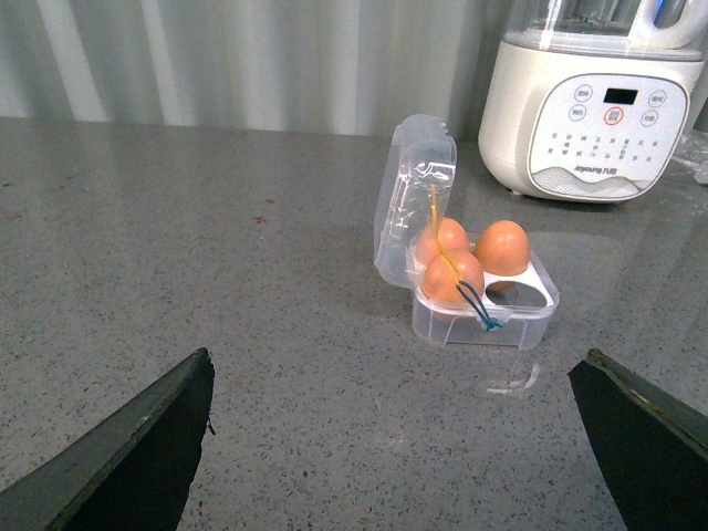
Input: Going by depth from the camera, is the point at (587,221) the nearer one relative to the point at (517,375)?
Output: No.
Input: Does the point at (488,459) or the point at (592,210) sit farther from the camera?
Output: point at (592,210)
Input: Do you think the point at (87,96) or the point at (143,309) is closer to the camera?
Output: point at (143,309)
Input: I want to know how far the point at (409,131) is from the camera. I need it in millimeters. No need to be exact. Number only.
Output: 276
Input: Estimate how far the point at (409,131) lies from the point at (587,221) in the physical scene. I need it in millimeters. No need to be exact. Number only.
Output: 329
